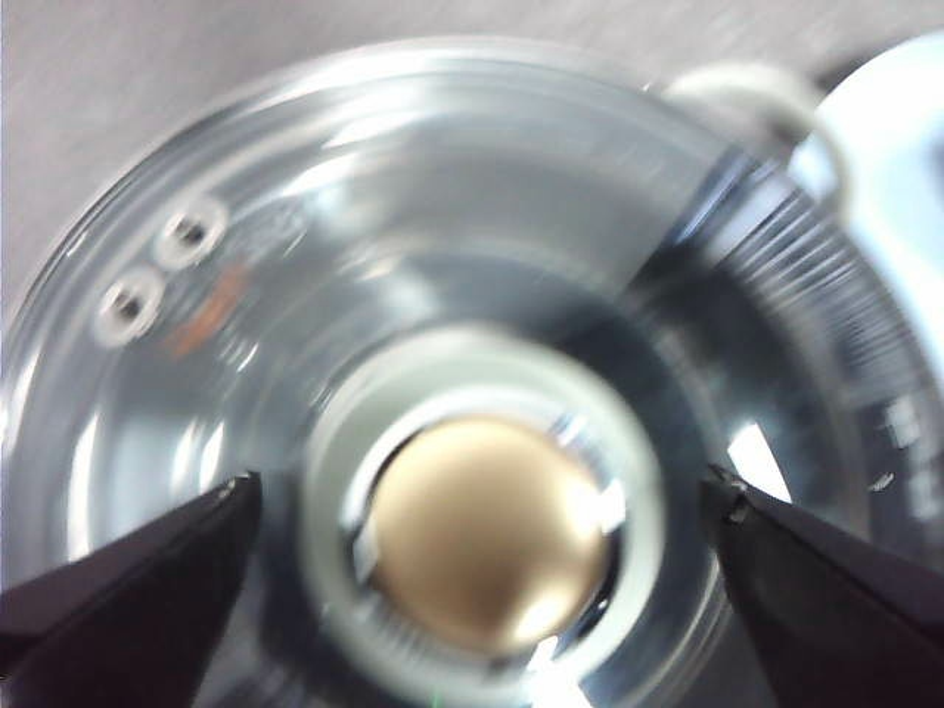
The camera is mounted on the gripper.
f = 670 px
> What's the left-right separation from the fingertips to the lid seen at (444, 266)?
1.1 centimetres left
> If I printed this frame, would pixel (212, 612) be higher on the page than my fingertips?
no
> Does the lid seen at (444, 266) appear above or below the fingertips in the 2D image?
above
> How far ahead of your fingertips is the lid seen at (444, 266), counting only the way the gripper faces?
8.1 centimetres
